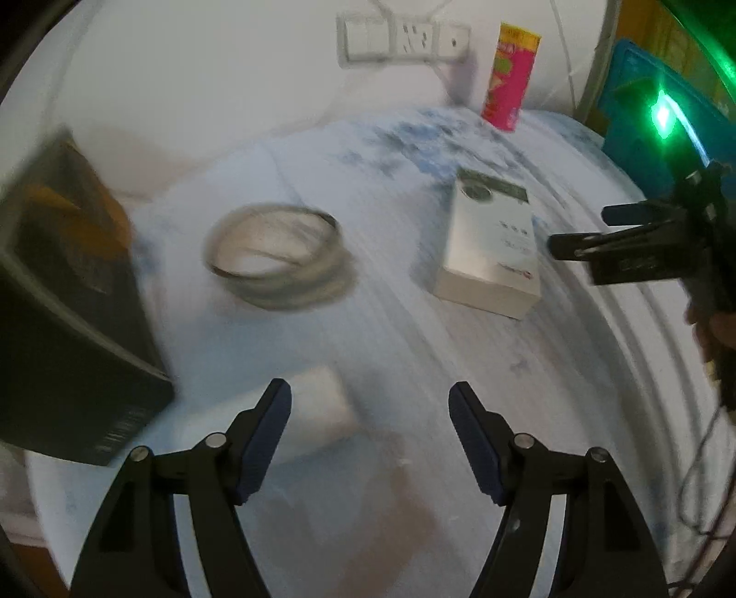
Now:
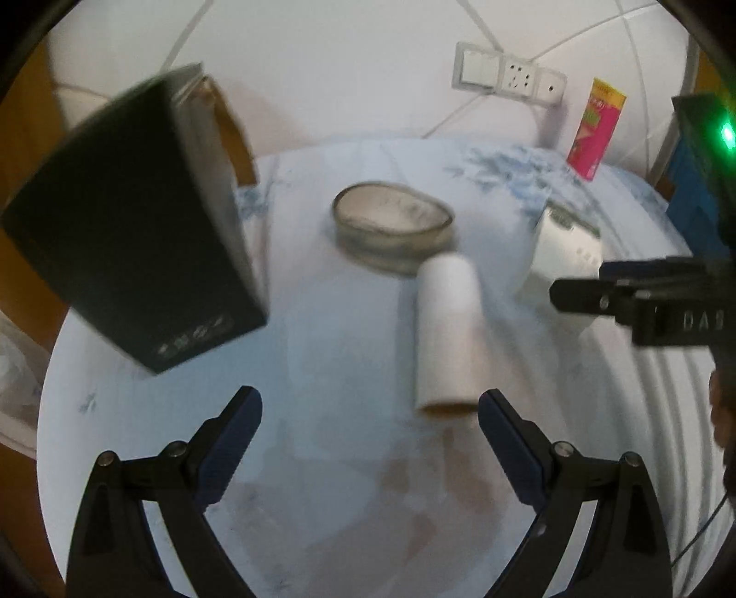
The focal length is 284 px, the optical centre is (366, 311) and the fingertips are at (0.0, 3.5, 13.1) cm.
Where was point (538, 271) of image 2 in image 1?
[458, 259]
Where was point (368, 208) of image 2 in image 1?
[249, 241]
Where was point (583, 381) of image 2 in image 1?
[529, 378]
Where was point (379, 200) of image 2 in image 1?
[258, 228]
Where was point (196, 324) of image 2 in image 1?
[115, 421]
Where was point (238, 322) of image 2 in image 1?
[151, 405]
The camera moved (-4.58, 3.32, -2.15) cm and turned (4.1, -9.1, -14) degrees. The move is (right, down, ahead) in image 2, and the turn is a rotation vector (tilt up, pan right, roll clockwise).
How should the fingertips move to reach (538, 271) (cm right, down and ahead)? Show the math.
In image 1: (458, 259)
Lens distortion: too large to triangulate
Depth by eye ~ 19.4 cm
Right of the camera ~ 13.7 cm
Down from the camera ~ -3.2 cm
Offset = (right, down, depth) - fingertips = (13.7, -3.2, 19.4) - (0.0, 3.5, 13.1) = (13.7, -6.7, 6.3) cm
Would the fingertips close on that exact spot? no
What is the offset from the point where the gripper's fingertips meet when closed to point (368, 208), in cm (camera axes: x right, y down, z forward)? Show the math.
In image 1: (249, 241)
Lens distortion: too large to triangulate
Depth by eye ~ 21.4 cm
Right of the camera ~ 0.1 cm
Down from the camera ~ -8.2 cm
Offset = (right, down, depth) - fingertips = (0.1, -8.2, 21.4) - (0.0, 3.5, 13.1) = (0.1, -11.7, 8.3) cm
Would the fingertips close on that exact spot? no
